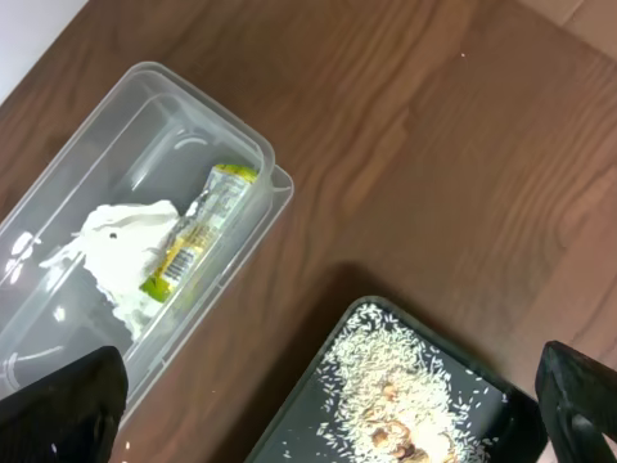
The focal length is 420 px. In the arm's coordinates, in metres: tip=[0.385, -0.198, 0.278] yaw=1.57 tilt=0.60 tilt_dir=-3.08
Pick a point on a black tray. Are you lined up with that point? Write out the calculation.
Black tray: at (504, 418)
Where the gripper would land, going straight down: (337, 322)
Offset right in the image ≈ 0.146 m
Offset up in the image ≈ -0.082 m
Image right, in the arm's axes = (cos(yaw), sin(yaw)) = (cos(1.57), sin(1.57)) = (0.001, 1.000)
Image up, in the arm's axes = (-sin(yaw), cos(yaw)) = (-1.000, 0.001)
Move = offset right × image right + offset up × image up = 0.146 × (0.001, 1.000) + (-0.082) × (-1.000, 0.001) = (0.082, 0.146) m
New position = tip + move = (0.385, -0.198) + (0.082, 0.146) = (0.467, -0.052) m
Length of the move = √(0.082² + 0.146²) = 0.167 m
Lined up (within 0.02 m)? 0.167 ≥ 0.02, so no
